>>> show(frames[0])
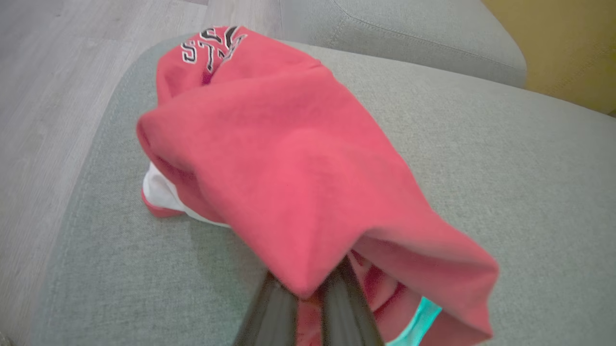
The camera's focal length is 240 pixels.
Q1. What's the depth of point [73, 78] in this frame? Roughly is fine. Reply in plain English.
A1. Relative to the camera, point [73, 78] sits at a depth of 63 centimetres.

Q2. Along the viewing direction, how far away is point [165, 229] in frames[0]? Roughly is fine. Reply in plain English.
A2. Point [165, 229] in frames[0] appears at a camera distance of 16 centimetres.

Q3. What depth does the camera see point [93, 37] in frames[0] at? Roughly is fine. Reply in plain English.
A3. The image puts point [93, 37] in frames[0] at a depth of 73 centimetres.

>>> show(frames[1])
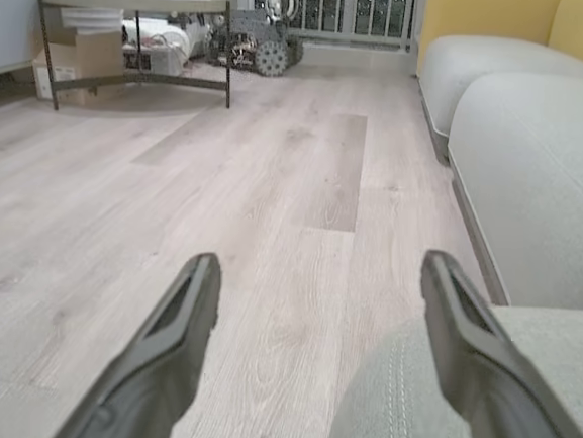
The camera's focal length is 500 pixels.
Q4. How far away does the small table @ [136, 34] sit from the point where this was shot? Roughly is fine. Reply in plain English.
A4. The scene depth at the small table @ [136, 34] is 247 centimetres.

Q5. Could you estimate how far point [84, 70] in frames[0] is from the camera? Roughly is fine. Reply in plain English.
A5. The distance from the camera to point [84, 70] in frames[0] comes out to 65 centimetres.

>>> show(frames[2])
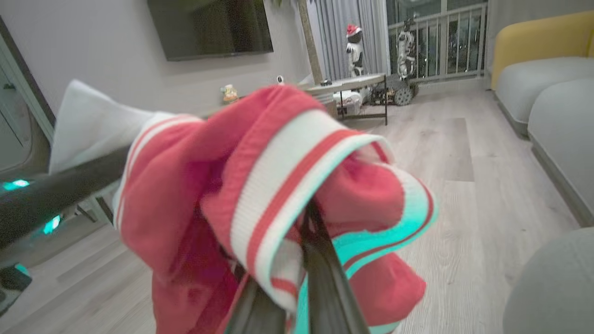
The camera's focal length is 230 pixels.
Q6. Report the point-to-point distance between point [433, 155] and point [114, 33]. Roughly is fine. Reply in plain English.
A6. The estimated distance from point [114, 33] to point [433, 155] is 209 centimetres.

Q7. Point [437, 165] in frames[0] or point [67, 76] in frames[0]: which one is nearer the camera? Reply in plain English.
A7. Comparing how far point [437, 165] in frames[0] and point [67, 76] in frames[0] are from the camera, the nearer is point [437, 165] in frames[0].

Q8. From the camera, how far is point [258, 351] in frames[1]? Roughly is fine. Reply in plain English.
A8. The camera sees point [258, 351] in frames[1] at a depth of 84 centimetres.

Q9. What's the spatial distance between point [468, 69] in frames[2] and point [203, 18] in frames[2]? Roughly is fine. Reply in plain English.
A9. The estimated distance from point [203, 18] in frames[2] to point [468, 69] in frames[2] is 316 centimetres.

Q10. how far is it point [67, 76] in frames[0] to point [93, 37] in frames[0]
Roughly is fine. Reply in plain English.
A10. Point [93, 37] in frames[0] lies at a distance from point [67, 76] in frames[0] of about 20 centimetres.

